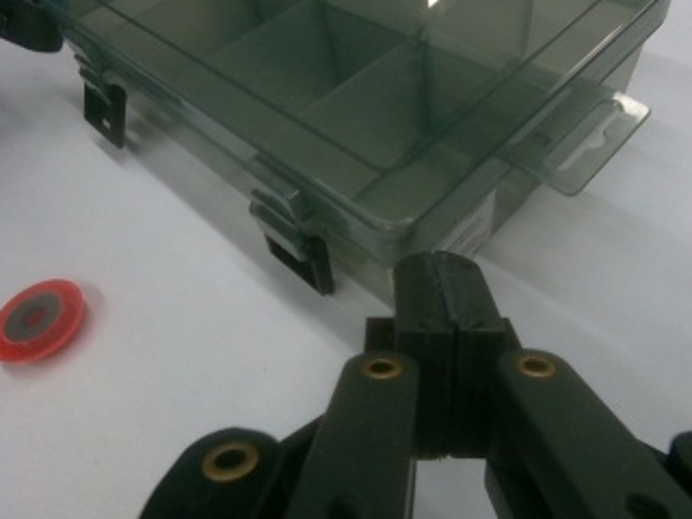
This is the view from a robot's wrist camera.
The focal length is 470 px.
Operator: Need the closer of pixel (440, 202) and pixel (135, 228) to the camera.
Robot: pixel (440, 202)
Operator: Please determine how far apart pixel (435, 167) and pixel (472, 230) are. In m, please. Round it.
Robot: around 0.03m
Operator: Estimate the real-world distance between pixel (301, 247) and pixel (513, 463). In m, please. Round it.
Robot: around 0.08m
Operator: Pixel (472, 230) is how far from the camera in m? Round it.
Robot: around 0.13m
